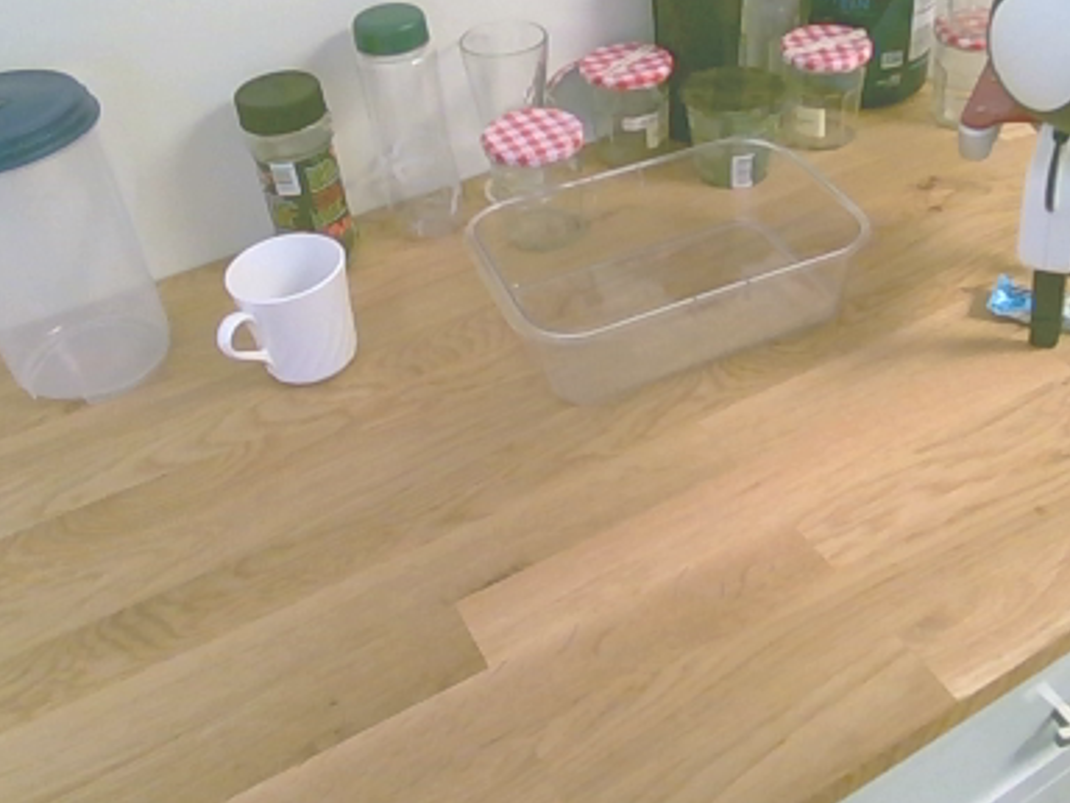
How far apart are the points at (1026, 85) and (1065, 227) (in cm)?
13.8
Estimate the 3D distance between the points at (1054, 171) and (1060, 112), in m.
0.10
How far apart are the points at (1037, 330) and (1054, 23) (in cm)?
30.3
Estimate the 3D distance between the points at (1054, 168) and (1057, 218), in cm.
3.7
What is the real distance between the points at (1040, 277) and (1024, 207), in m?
0.09
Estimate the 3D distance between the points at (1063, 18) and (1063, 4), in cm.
0.6
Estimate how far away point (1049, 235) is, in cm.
66.5
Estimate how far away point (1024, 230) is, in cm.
67.2
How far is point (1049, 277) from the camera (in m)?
0.73
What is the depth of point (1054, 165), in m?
0.64
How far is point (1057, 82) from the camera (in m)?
0.54
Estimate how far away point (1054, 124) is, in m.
0.56
